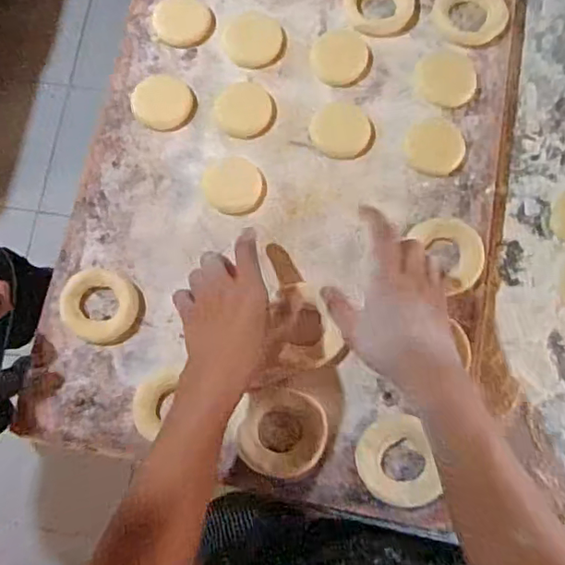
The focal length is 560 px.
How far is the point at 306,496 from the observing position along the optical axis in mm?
533

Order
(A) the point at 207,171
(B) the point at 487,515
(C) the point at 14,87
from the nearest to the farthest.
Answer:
(B) the point at 487,515
(A) the point at 207,171
(C) the point at 14,87

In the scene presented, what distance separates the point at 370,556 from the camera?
511mm

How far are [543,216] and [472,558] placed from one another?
360 millimetres

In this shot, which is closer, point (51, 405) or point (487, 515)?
point (487, 515)

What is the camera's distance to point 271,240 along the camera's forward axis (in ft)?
1.918

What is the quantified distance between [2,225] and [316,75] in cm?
134.9

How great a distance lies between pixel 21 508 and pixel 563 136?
4.815 ft

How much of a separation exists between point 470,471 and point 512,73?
0.446 meters

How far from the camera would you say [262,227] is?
58.8 cm

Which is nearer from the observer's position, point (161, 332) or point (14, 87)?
point (161, 332)

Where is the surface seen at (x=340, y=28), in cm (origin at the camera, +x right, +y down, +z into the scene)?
(6.4, -28.7, 62.9)

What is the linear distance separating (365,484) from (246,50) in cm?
46.8

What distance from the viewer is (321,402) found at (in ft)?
1.790

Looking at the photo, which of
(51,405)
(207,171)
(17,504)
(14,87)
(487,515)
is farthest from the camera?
(14,87)

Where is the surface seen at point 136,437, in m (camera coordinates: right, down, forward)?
(-0.142, 0.149, 0.538)

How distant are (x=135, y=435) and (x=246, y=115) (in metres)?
0.351

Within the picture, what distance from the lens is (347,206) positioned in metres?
0.590

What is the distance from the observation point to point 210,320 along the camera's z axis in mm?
471

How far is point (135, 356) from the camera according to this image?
551mm

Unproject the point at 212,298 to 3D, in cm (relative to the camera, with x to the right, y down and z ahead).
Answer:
(-6.1, 1.4, 48.5)

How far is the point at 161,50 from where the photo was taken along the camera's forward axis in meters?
0.613
